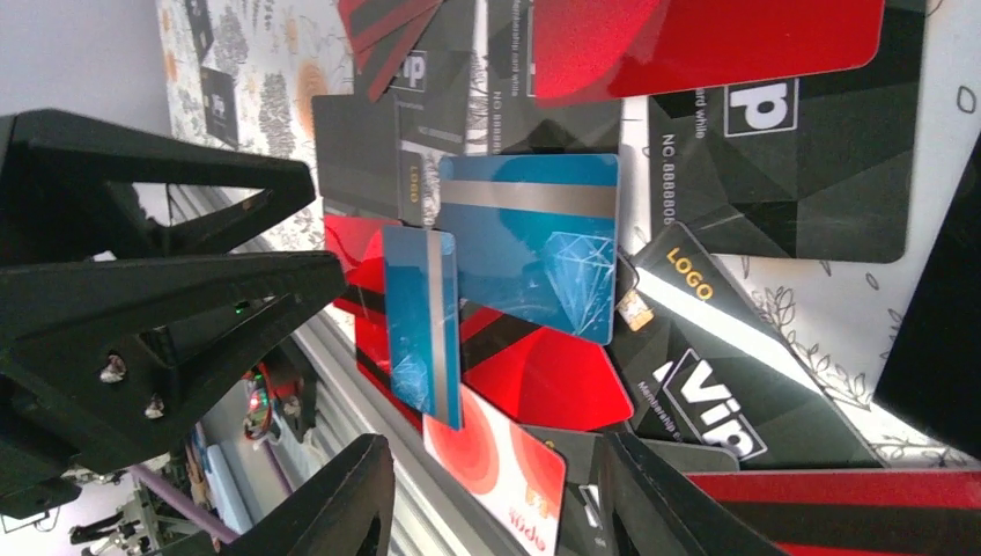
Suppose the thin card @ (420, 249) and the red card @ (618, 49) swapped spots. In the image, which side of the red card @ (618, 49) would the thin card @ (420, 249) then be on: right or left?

right

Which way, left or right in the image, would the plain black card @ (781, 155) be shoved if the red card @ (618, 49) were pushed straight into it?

right

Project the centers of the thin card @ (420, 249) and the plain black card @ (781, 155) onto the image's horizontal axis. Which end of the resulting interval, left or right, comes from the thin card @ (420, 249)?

left

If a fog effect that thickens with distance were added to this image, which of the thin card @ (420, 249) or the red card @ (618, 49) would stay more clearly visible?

the red card

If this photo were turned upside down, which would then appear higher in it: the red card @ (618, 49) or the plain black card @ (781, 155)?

the plain black card

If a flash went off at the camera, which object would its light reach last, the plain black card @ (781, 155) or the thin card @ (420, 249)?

the thin card

